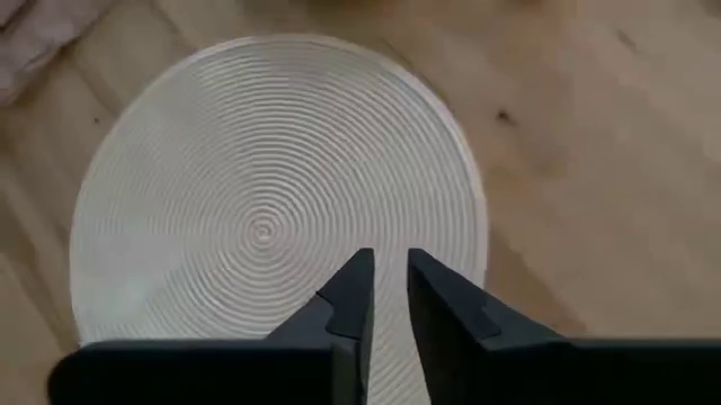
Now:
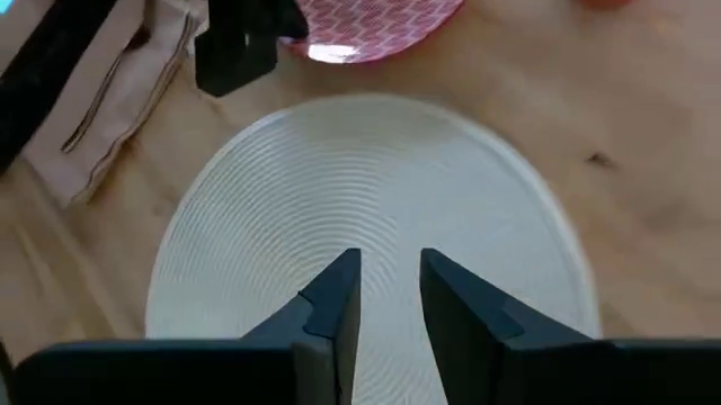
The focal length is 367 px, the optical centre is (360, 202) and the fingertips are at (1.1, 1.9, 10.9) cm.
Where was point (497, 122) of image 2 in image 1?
[426, 72]
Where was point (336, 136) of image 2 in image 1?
[286, 71]
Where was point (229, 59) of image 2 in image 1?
out of view
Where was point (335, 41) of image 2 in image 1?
out of view
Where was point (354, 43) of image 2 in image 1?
out of view
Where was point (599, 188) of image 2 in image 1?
[502, 140]
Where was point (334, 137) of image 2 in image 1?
[284, 72]
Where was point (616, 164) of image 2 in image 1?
[517, 122]
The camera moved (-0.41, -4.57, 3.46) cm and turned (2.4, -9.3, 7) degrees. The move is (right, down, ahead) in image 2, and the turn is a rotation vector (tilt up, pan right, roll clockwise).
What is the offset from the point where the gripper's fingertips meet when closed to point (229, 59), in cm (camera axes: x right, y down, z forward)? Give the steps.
Match in image 1: out of view, so can't triangulate
Depth by eye ≈ 21.7 cm
Right of the camera ≈ -7.8 cm
Down from the camera ≈ -8.6 cm
Offset = (right, down, depth) - fingertips = (-7.8, -8.6, 21.7) - (1.1, 1.9, 10.9) = (-8.9, -10.5, 10.8) cm
Between the fingers? no
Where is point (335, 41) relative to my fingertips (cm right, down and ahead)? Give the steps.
Match in image 1: out of view, so can't triangulate
Depth by eye ≈ 31.2 cm
Right of the camera ≈ -2.1 cm
Down from the camera ≈ -13.9 cm
Offset = (right, down, depth) - fingertips = (-2.1, -13.9, 31.2) - (1.1, 1.9, 10.9) = (-3.2, -15.8, 20.3) cm
Between the fingers? no
